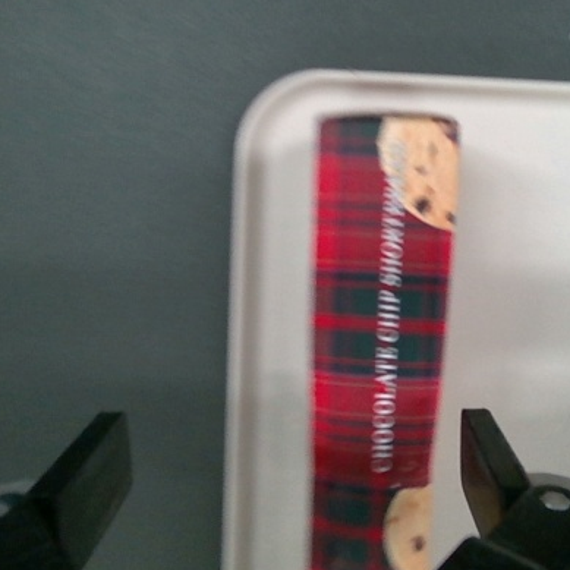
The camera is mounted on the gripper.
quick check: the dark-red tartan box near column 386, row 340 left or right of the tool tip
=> right
